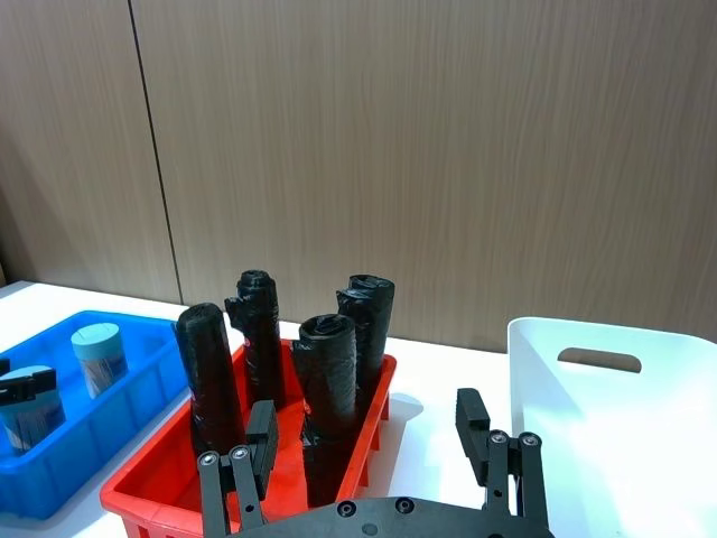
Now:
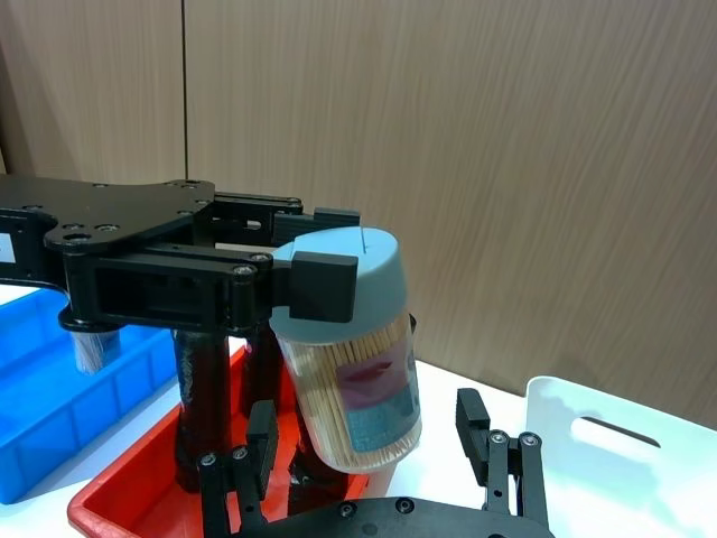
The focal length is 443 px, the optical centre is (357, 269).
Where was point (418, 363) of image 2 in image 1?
[410, 342]
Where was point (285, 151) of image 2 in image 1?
[253, 168]
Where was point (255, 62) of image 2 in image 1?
[213, 92]
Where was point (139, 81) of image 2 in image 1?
[110, 130]
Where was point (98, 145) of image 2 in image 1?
[80, 197]
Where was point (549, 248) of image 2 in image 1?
[507, 207]
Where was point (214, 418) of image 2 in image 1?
[223, 402]
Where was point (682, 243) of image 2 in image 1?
[621, 178]
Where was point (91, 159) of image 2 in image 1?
[75, 212]
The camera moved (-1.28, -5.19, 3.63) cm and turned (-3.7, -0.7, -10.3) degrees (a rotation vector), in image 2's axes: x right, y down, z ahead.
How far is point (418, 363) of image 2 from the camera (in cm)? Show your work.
Match in image 1: (410, 342)
Lens distortion: small
Without the rotation = (410, 342) rotated by (3.7, 0.7, 10.3) degrees = (404, 322)
Shift in y = 322 − 363 = -41 px
Pixels from centre = 322 − 269 = 53 px
Depth = (focal length × move down − pixels from centre × move ahead) ÷ shift = (443 × (-5.19) − 53 × 3.63) ÷ (-41) = (-2299.17 − 192.39) ÷ (-41) = -2491.56 ÷ (-41) = 60.8 cm
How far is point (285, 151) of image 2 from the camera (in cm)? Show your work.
Match in image 1: (253, 168)
Lens distortion: small
Without the rotation = (253, 168) rotated by (3.7, 0.7, 10.3) degrees = (279, 121)
Shift in y = 121 − 151 = -30 px
Pixels from centre = 121 − 269 = -148 px
Depth = (focal length × move down − pixels from centre × move ahead) ÷ shift = (443 × (-5.19) − (-148) × 3.63) ÷ (-30) = (-2299.17 − (-537.24)) ÷ (-30) = -1761.93 ÷ (-30) = 58.7 cm
